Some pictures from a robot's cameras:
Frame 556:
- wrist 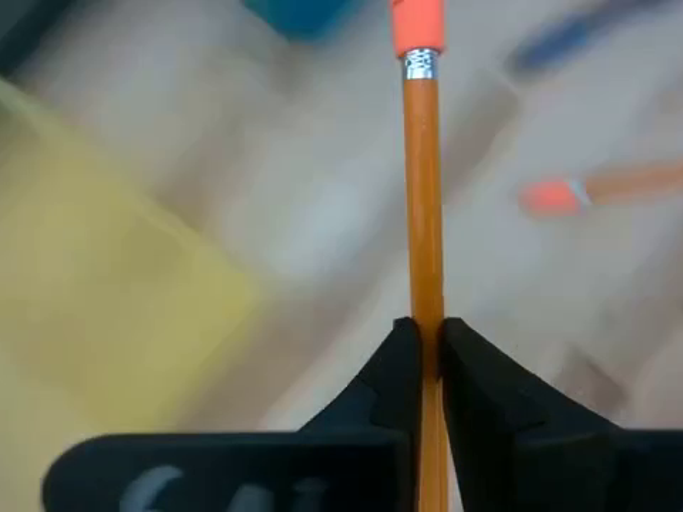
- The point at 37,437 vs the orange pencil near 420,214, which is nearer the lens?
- The orange pencil near 420,214.
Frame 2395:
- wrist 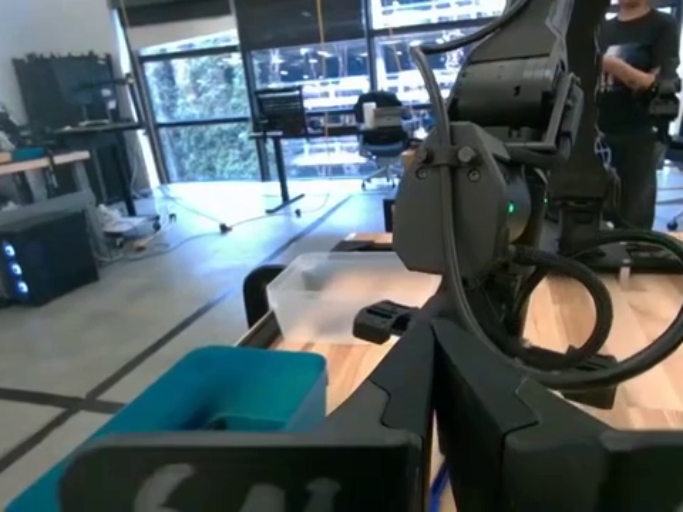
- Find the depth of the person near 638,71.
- Approximately 1.547m.
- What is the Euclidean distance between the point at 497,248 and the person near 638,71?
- Approximately 1.782m.
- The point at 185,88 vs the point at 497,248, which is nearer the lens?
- The point at 497,248.
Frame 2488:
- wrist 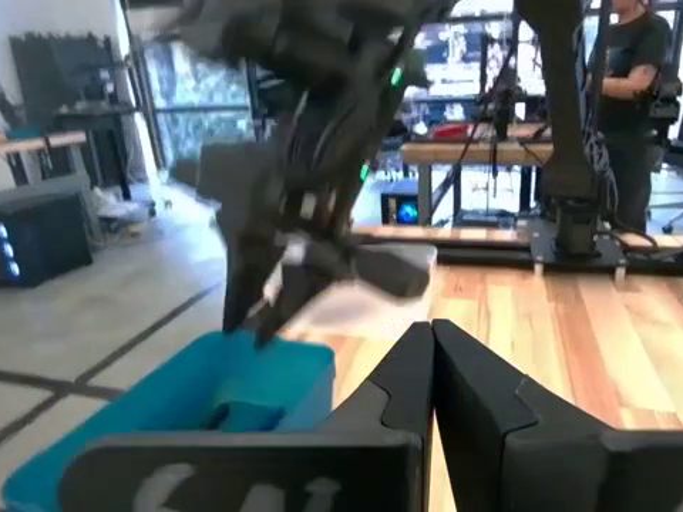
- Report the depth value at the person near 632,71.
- Approximately 1.563m.
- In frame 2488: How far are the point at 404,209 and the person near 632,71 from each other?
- Approximately 1.268m.
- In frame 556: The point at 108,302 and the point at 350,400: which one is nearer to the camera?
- The point at 350,400.
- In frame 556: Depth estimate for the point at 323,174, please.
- Approximately 0.243m.
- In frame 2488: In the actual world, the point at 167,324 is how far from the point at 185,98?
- Approximately 3.146m.
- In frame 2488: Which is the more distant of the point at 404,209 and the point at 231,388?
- The point at 404,209.
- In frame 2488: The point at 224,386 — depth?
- Approximately 0.413m.
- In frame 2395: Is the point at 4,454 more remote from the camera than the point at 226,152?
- No.
